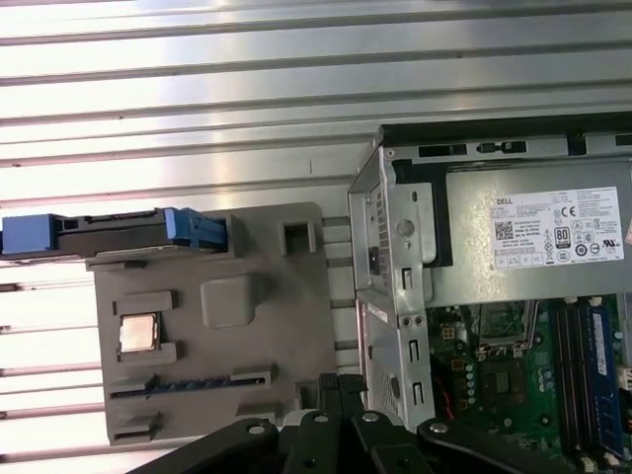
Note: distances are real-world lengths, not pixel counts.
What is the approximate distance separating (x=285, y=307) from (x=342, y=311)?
54 mm

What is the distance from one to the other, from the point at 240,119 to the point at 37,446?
1.203ft

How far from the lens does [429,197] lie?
8.28 inches

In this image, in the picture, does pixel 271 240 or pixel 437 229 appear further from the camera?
pixel 271 240

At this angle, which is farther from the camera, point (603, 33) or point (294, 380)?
point (603, 33)

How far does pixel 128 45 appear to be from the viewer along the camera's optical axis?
1.261ft

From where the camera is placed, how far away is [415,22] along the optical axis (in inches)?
15.41

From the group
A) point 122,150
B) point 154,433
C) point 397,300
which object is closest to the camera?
point 397,300

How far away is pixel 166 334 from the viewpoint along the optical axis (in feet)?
1.193

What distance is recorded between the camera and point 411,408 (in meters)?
0.202

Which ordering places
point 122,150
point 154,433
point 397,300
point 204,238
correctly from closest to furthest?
point 397,300 → point 204,238 → point 154,433 → point 122,150

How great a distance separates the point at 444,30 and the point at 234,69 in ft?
0.706

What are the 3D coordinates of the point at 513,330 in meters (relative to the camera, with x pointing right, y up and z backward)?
(0.183, -0.082, -0.358)

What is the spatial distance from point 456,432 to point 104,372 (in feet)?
1.159

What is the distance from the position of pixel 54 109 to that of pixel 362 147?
30.5cm

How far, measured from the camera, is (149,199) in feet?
1.241

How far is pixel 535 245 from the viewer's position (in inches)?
8.77

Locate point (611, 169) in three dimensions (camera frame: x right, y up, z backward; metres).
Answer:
(0.173, 0.042, -0.225)

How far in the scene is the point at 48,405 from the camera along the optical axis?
0.369m

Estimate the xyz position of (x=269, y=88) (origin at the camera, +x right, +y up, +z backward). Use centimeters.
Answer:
(-4.4, 15.1, -38.5)

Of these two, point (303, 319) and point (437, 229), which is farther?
point (303, 319)

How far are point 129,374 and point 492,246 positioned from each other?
327mm

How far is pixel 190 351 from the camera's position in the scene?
1.194 feet
